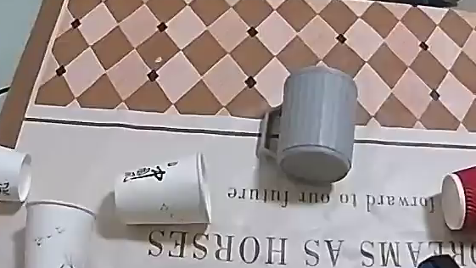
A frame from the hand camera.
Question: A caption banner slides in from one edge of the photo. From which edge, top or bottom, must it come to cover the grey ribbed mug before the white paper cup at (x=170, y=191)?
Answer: Top.

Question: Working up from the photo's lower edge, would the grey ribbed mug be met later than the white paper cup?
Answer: Yes.

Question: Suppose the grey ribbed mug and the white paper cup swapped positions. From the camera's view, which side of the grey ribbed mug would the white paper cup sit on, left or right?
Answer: Right.

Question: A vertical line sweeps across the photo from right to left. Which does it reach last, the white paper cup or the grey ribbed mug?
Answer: The white paper cup.

